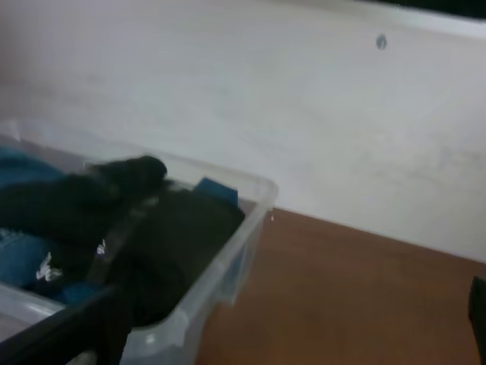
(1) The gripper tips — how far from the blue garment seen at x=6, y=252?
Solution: 27.2 centimetres
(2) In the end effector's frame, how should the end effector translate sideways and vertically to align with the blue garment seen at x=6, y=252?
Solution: left 22.0 centimetres, down 8.6 centimetres
